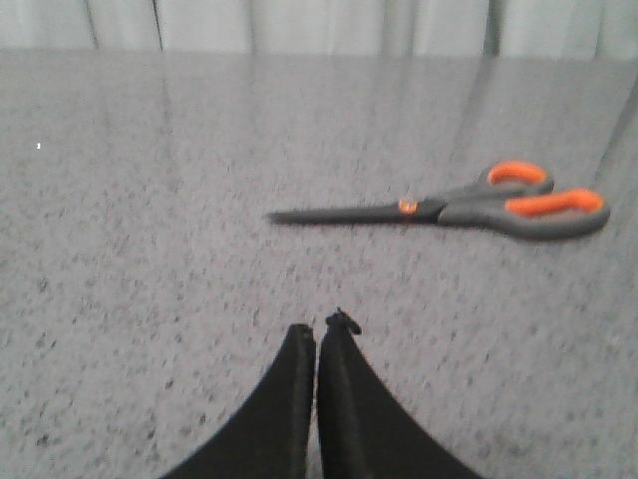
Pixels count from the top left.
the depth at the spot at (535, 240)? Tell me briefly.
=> Around 10.7 inches.
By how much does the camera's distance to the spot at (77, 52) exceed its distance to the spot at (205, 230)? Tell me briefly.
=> 11.6 inches behind.
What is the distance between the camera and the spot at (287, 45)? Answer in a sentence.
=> That's 23.4 inches.
